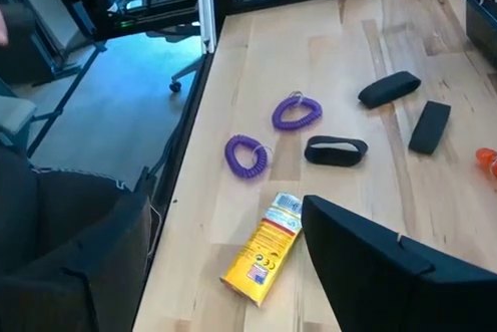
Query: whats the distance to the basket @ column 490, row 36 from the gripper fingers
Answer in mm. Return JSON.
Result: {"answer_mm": 366}
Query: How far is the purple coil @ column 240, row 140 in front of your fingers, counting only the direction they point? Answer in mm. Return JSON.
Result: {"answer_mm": 251}
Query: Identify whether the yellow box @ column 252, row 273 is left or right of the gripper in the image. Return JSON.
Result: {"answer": "right"}
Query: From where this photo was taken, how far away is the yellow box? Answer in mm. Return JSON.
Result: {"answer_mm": 257}
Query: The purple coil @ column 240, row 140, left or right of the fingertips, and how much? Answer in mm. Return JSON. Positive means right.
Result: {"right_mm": 32}
